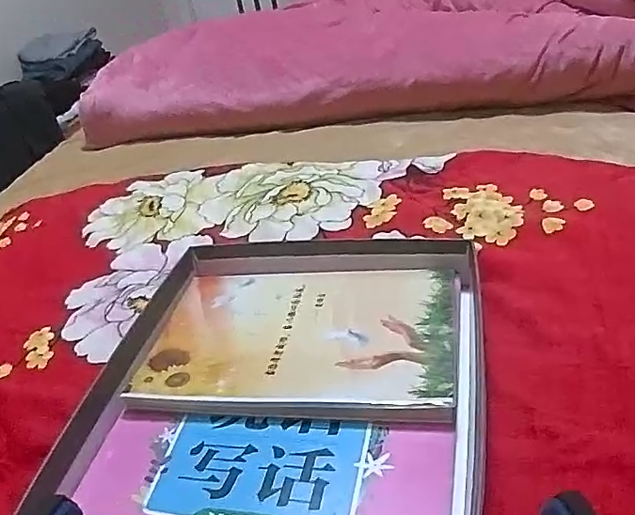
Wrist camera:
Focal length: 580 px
Compare the depth of the surface at column 84, row 440 and the surface at column 312, row 10. Which is farther?
=> the surface at column 312, row 10
Compare the depth of the surface at column 107, row 320 and the surface at column 493, row 451. Which is farther?
=> the surface at column 107, row 320
Compare the depth of the surface at column 79, row 445 and the surface at column 278, row 1. Which is farther?
=> the surface at column 278, row 1
What's the distance from my viewpoint to the surface at column 54, row 457? A rough figure will do.
=> 0.29 meters
Tell me the distance between the surface at column 54, row 457 and the surface at column 107, row 320. A rough figure will do.
=> 0.16 meters
Based on this photo, what's the distance between the surface at column 79, row 445 and the surface at column 493, row 451? A rough figure will do.
=> 0.24 meters
